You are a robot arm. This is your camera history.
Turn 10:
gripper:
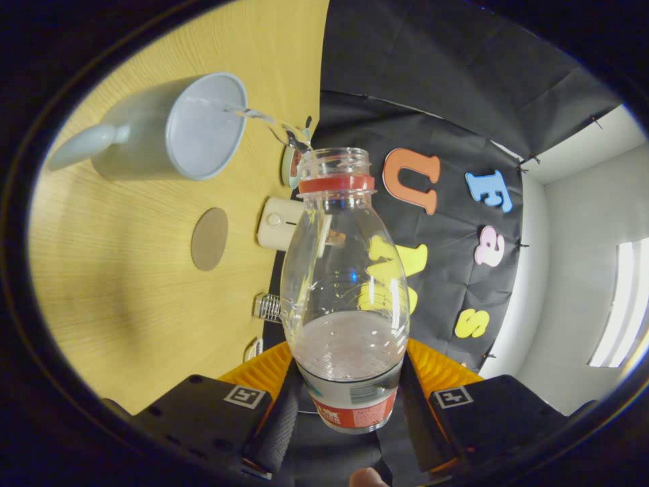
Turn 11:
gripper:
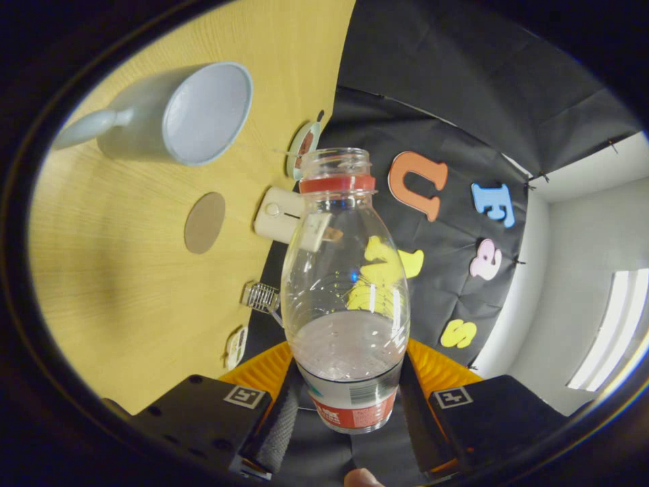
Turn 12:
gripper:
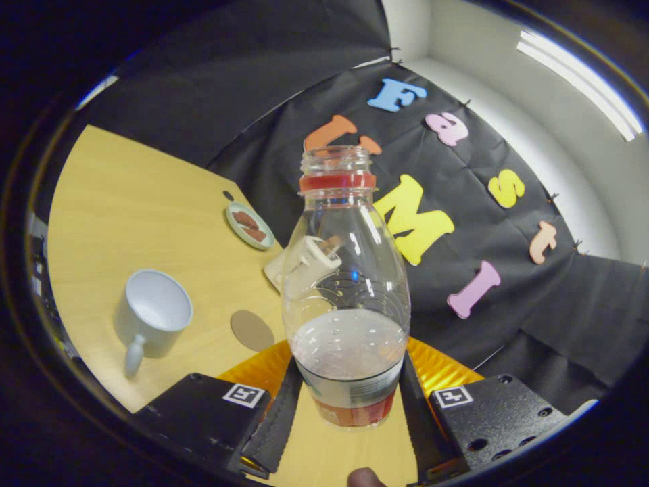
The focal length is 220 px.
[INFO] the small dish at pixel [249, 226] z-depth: 65 cm
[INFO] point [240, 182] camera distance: 100 cm
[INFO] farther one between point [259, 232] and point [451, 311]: point [451, 311]
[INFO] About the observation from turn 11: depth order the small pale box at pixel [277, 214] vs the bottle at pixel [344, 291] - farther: the small pale box
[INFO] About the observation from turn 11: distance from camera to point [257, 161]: 39 cm
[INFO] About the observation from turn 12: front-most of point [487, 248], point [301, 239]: point [301, 239]
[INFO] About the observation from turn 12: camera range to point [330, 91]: 99 cm
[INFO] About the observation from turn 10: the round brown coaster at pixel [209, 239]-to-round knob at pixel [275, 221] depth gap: 18 cm
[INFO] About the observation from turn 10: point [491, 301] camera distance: 102 cm
